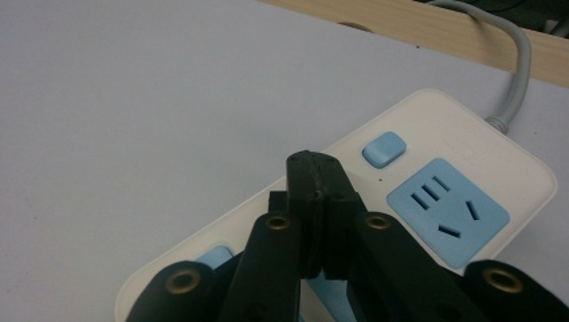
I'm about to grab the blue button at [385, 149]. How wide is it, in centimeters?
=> 1.2
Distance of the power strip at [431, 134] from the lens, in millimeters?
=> 128
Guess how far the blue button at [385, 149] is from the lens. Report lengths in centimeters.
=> 12.2
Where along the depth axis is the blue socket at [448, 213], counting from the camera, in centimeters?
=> 10.9
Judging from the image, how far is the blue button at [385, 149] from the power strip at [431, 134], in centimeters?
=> 2.4
